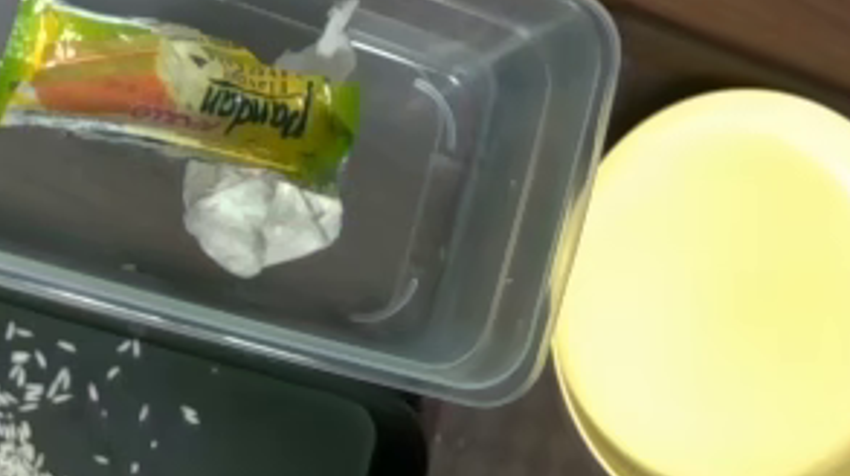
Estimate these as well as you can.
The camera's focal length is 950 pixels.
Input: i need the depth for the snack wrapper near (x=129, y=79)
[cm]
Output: About 33.9 cm
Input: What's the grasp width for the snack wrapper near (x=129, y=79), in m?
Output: About 0.046 m
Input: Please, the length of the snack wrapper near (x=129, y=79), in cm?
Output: About 13.3 cm
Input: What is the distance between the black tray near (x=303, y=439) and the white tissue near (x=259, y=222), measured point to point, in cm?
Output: About 9.5 cm
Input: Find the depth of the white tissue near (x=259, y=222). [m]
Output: About 0.342 m
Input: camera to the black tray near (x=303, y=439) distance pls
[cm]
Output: About 37.8 cm
